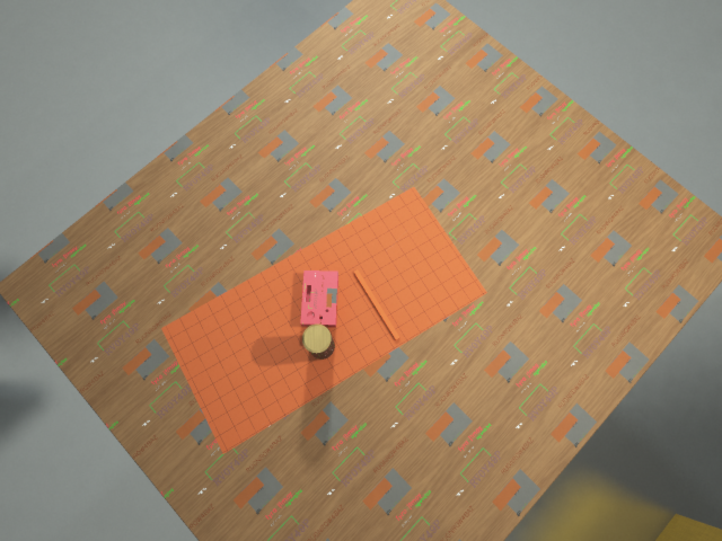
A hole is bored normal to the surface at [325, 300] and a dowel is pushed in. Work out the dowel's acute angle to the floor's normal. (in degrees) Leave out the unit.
0
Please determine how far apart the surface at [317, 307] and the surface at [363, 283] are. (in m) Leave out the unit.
0.114
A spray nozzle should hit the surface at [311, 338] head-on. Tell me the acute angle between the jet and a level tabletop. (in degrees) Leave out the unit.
90
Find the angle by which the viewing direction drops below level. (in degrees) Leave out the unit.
74
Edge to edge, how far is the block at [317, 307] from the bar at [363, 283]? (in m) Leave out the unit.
0.033
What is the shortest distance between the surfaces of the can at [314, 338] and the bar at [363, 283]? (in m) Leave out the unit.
0.112
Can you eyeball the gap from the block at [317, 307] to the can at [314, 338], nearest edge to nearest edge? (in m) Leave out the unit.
0.015
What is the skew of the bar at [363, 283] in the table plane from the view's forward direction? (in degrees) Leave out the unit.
31
